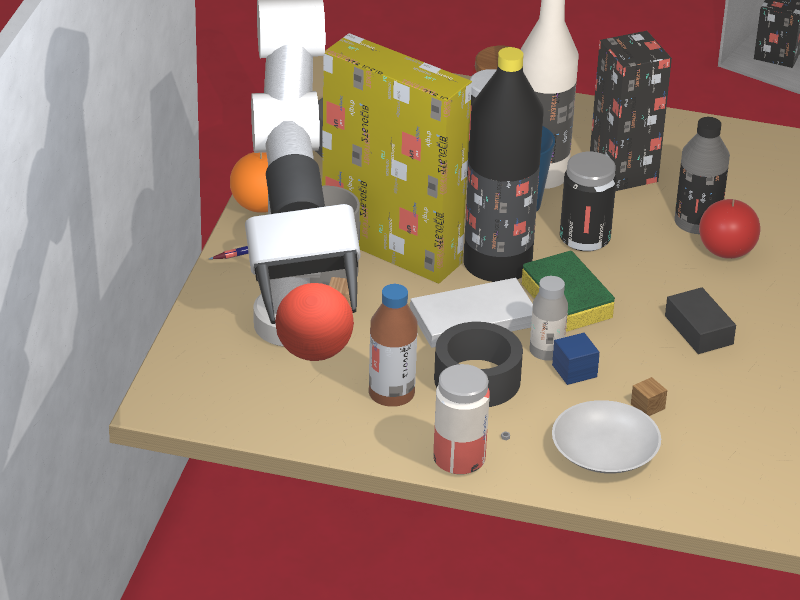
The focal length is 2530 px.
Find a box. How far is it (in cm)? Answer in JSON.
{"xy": [398, 152], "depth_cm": 309.7}
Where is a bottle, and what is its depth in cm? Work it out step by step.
Pixel: (548, 317)
Edges: (532, 316), (566, 319)
Size in the image = √((566 - 532)² + (319 - 316)²) = 34 px
Real size ≈ 4.1 cm
Distance from the camera = focal length · real size / size in the image = 2530 · 4.1 / 34 = 305.1 cm
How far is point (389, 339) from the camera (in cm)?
292.2
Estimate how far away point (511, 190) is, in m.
3.10
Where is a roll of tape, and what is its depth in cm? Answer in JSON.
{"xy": [484, 348], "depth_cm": 304.5}
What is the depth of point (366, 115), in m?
3.10
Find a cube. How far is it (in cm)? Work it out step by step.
Pixel: (649, 396)
Edges: (633, 386), (665, 405)
Size in the image = √((665 - 633)² + (405 - 386)²) = 37 px
Real size ≈ 4.6 cm
Distance from the camera = focal length · real size / size in the image = 2530 · 4.6 / 37 = 314.5 cm
